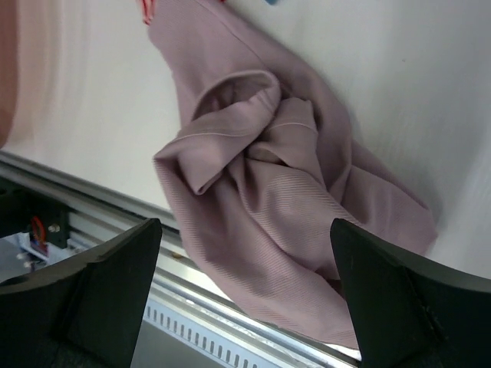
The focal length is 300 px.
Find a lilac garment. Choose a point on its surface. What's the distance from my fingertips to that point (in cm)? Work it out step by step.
Where the fingertips would meet: pixel (244, 226), depth ≈ 14.9 cm
Lilac garment: pixel (263, 165), depth ≈ 22.0 cm
Ahead = object depth - fingertip depth = 22.0 - 14.9 = 7.1 cm
Right of the fingertips ≈ 1.3 cm
Down from the fingertips ≈ -3.6 cm
Total distance = √(ahead² + right² + down²) = √(7.1² + 1.3² + (-3.6)²) = 8.1 cm
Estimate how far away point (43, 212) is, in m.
0.440
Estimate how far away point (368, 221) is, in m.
0.191
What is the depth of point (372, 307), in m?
0.102
